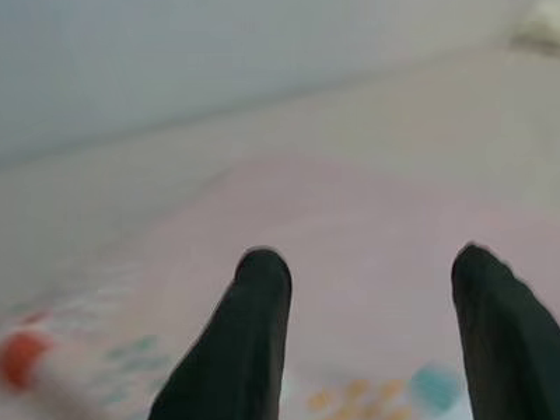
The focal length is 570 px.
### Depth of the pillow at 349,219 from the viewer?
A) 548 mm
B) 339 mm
B)

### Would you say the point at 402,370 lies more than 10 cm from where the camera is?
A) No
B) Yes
B)

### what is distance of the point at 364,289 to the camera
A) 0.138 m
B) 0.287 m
B)

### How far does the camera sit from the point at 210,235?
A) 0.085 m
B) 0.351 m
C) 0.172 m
B)

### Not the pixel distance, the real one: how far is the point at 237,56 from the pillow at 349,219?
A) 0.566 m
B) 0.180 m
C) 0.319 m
A)

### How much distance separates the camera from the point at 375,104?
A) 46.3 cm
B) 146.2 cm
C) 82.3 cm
C)

